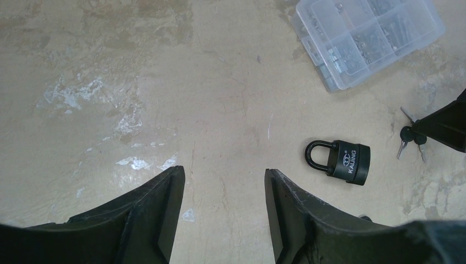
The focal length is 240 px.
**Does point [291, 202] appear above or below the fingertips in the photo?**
below

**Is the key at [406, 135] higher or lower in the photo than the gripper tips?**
higher

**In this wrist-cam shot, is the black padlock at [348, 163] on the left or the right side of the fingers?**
right

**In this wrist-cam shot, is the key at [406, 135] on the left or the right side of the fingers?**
right

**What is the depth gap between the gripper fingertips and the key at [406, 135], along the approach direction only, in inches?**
6.4

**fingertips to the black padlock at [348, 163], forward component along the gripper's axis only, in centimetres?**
10.1

